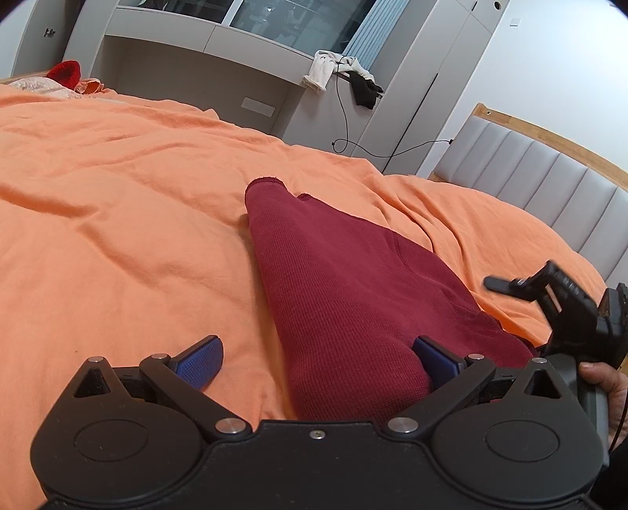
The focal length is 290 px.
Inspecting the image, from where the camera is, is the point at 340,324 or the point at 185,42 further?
the point at 185,42

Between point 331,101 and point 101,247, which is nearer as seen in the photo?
point 101,247

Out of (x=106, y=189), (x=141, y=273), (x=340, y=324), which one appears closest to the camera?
(x=340, y=324)

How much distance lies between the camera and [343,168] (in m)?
0.641

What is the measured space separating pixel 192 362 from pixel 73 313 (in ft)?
0.279

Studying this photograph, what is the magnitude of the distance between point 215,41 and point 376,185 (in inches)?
58.61

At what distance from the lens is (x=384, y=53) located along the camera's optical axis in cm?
174.9

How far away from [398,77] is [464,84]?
1.885ft

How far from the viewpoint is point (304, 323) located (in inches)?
5.87

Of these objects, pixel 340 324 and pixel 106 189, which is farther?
pixel 106 189

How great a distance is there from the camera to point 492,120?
125.5cm

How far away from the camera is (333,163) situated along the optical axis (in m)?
0.652

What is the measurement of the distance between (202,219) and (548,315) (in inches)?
13.14

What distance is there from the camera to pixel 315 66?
1423 millimetres

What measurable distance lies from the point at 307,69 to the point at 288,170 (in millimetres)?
1439

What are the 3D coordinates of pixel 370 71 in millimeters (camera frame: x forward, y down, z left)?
(1860, -1539, -382)

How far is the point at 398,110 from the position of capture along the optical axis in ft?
5.696

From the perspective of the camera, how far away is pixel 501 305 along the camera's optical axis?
0.427 m

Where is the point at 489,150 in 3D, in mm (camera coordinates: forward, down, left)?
(1214, -615, -850)

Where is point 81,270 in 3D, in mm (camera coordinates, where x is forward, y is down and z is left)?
(137, -1, 147)

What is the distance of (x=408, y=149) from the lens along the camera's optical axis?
1.925m

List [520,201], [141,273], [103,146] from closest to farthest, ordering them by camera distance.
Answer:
[141,273]
[103,146]
[520,201]

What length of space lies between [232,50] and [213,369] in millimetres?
1807
